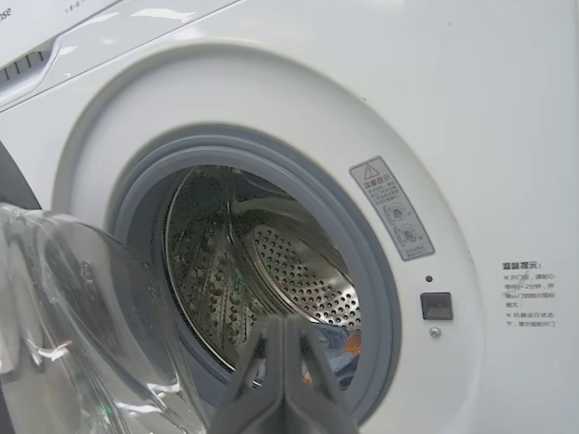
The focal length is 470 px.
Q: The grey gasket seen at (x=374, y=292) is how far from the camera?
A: From the viewpoint of this photo, the grey gasket seen at (x=374, y=292) is 0.367 m away.
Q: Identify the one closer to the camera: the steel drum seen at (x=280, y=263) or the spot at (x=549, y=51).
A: Looking at the steel drum seen at (x=280, y=263) and the spot at (x=549, y=51), what sits nearer the lens is the spot at (x=549, y=51).
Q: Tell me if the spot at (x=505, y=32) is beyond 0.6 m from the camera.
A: No
